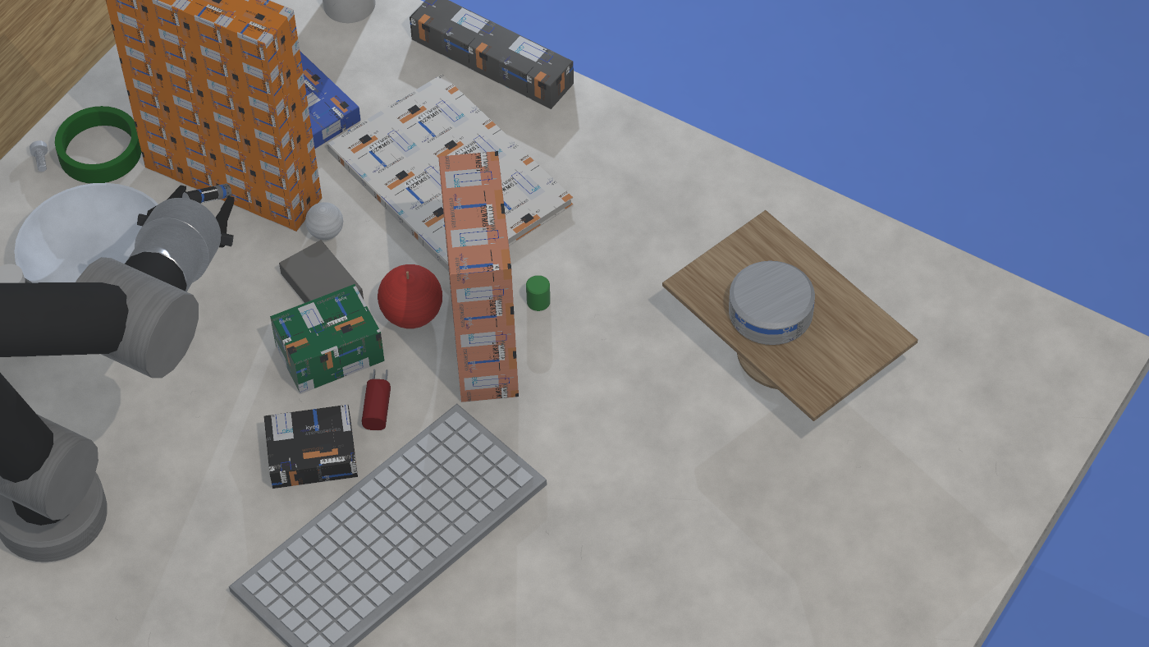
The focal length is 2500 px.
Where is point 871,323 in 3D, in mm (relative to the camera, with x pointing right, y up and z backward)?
(298, 0, -2510)

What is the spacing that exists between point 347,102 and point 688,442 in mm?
570

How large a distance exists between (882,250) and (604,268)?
0.296 meters

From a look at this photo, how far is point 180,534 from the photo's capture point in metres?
2.458

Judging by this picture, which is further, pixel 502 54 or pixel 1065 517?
pixel 1065 517

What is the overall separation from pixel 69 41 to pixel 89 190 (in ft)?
1.983

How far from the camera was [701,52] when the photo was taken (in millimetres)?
3685

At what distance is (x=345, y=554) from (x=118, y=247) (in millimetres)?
472

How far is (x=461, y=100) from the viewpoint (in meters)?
2.772

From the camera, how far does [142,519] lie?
2.469 meters

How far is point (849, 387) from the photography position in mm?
2464

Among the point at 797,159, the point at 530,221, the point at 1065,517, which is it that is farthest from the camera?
the point at 797,159

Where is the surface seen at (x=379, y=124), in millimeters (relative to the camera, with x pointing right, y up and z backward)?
(-215, 219, -2753)

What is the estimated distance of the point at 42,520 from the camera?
2.420m

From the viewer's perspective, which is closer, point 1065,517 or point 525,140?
point 525,140

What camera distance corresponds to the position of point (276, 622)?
2.382 m

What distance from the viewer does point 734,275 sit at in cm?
254.8
